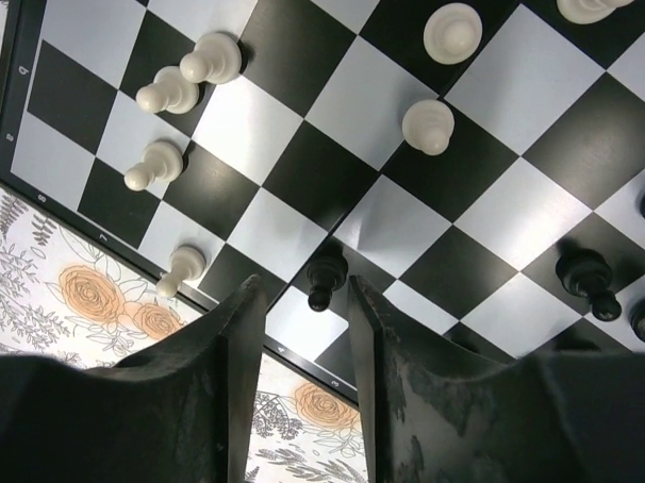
Input: Tell me the x, y and z of the black pawn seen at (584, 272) as seen from the camera, in centimeters, with x right, y down, z forward.
Output: (9.6, 1.4, 14.3)
